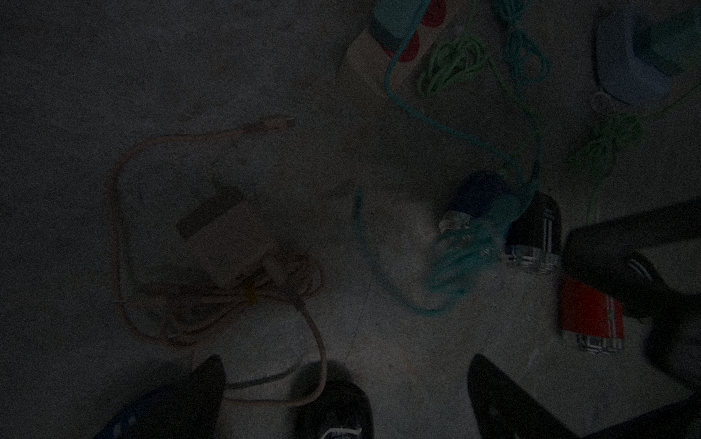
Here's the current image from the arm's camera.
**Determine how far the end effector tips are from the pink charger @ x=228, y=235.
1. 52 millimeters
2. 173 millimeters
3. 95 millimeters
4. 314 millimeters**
3

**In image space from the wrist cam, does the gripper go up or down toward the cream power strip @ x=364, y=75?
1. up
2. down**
1

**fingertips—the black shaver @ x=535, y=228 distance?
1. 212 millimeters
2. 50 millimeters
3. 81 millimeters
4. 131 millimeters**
1

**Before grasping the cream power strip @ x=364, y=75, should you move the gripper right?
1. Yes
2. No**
1

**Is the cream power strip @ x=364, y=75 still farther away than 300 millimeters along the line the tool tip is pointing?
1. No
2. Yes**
1

